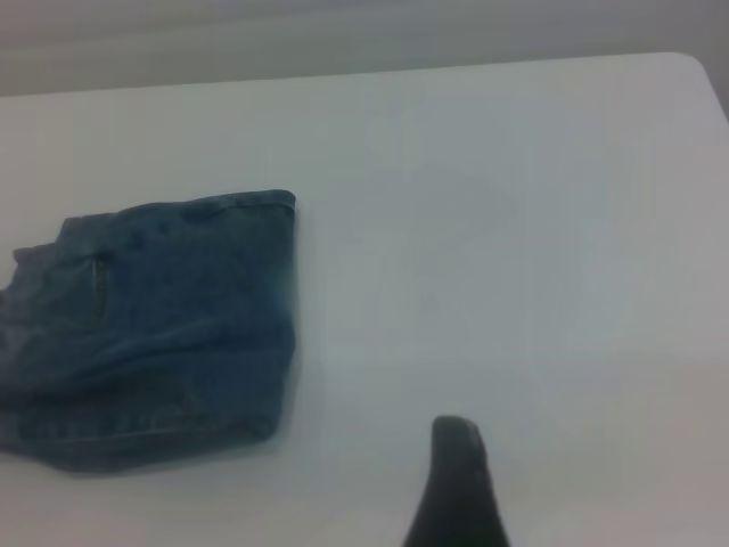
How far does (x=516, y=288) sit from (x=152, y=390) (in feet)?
0.90

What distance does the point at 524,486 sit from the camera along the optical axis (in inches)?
17.02

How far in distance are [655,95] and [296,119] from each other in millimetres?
338

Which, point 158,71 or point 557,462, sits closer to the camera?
point 557,462

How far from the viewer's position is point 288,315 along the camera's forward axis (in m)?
0.51

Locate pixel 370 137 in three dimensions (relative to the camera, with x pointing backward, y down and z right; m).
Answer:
(-0.654, -0.136, 0.011)

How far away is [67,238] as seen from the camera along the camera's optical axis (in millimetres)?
580

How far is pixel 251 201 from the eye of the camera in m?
0.59

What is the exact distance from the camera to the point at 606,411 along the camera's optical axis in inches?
18.00

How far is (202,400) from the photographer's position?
0.48 metres

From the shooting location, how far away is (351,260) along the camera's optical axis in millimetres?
559

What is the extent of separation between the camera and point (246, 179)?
2.073 feet

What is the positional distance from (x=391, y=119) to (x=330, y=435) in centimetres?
33.4

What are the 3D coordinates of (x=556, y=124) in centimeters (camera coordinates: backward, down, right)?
(-63.7, -14.3, 18.0)

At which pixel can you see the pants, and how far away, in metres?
(160, 331), 0.516 metres

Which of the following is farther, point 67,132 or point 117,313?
point 67,132

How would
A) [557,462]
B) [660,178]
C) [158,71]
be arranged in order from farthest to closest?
[158,71] → [660,178] → [557,462]

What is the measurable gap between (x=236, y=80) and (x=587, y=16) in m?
0.39
